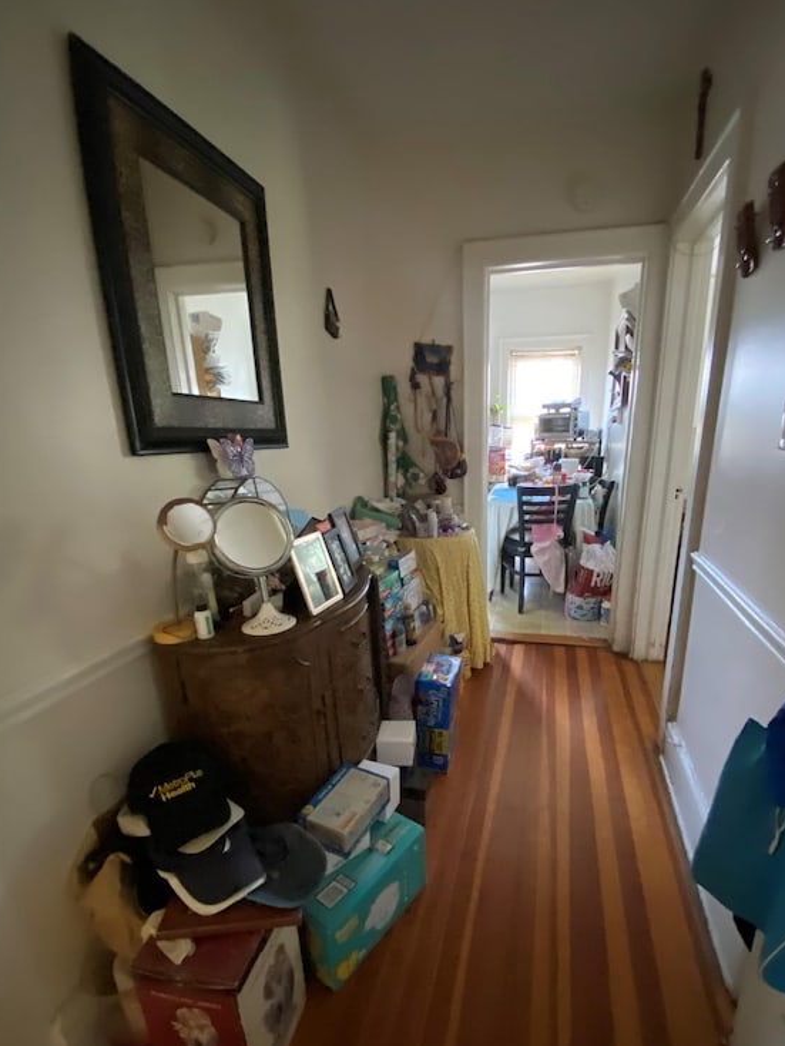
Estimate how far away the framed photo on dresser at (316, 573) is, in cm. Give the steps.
Edge pixels: (301, 535), (327, 610)
Physical size ≈ 23.2 cm
Apparent size = √((327 - 301)² + (610 - 535)²) = 79 px
Focal length ≈ 470 px
Distance from the camera = focal length × physical size / apparent size = 470 × 23.2 / 79 = 138.0 cm
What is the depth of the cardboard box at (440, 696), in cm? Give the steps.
Edge pixels: (441, 653), (429, 728)
Physical size ≈ 30.0 cm
Apparent size = √((441 - 429)² + (728 - 653)²) = 76 px
Distance from the camera = focal length × physical size / apparent size = 470 × 30.0 / 76 = 185.5 cm
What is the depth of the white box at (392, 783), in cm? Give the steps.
Edge pixels: (364, 760), (388, 819)
Physical size ≈ 19.3 cm
Apparent size = √((388 - 364)² + (819 - 760)²) = 64 px
Distance from the camera = focal length × physical size / apparent size = 470 × 19.3 / 64 = 141.7 cm
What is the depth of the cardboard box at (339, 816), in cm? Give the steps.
Edge pixels: (385, 776), (326, 849)
Physical size ≈ 24.8 cm
Apparent size = √((385 - 326)² + (849 - 776)²) = 94 px
Distance from the camera = focal length × physical size / apparent size = 470 × 24.8 / 94 = 124.0 cm
